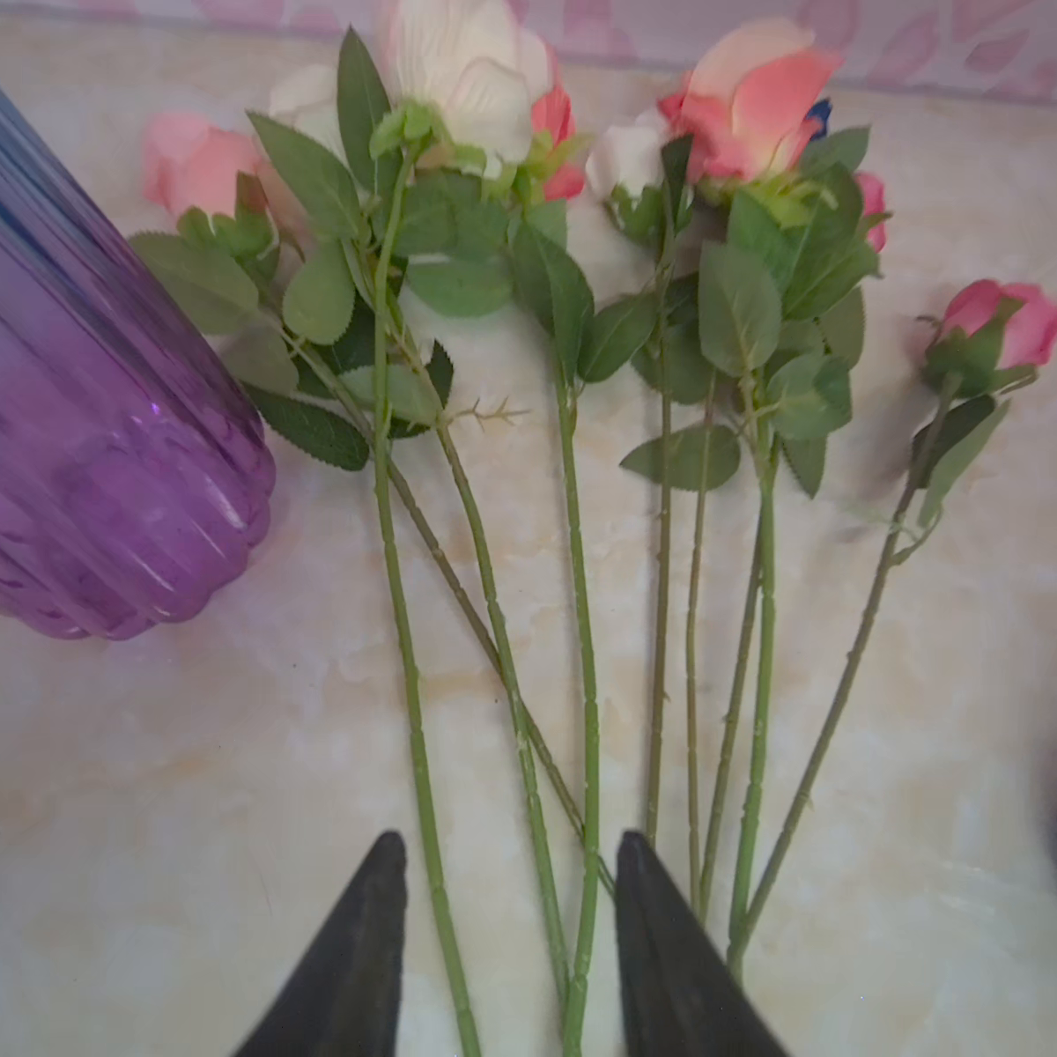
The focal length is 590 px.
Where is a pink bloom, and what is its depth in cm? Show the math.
Location: (750, 93)
Endpoints: (701, 58), (801, 151)
Size in the image = √((801 − 701)² + (151 − 58)²) = 137 px
Real size ≈ 6.1 cm
Depth = focal length × real size ÷ size in the image = 590 × 6.1 ÷ 137 = 26.3 cm
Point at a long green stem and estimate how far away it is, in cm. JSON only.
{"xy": [567, 390], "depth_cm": 27.6}
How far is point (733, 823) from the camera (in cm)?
23.3
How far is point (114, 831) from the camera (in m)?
0.202
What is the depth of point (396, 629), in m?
0.239
